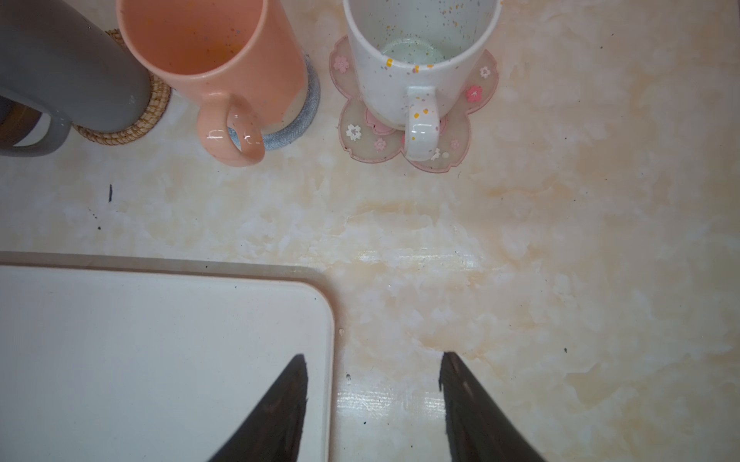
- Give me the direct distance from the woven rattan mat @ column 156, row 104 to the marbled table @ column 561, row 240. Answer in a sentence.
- I get 0.39 m.
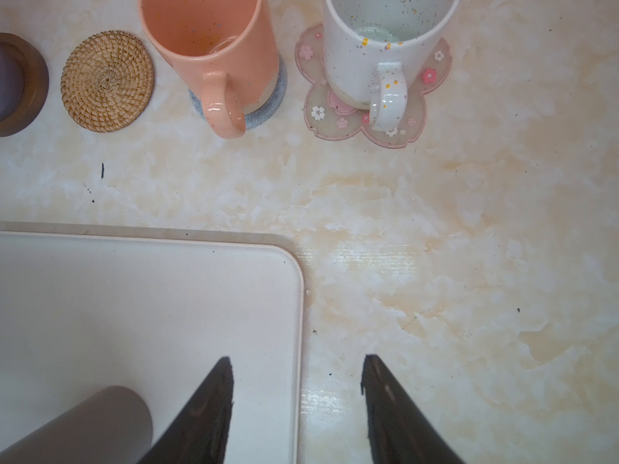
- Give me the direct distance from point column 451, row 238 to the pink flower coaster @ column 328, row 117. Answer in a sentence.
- I get 0.16 m.
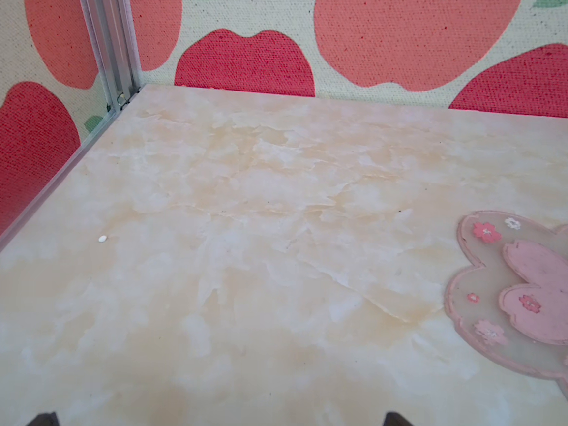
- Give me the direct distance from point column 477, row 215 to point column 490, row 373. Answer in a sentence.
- I get 0.12 m.
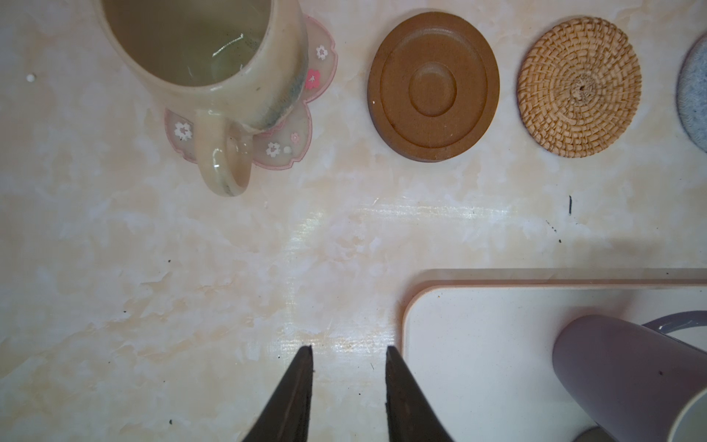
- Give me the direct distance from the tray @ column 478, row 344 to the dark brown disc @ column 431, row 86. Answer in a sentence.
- I get 0.22 m.
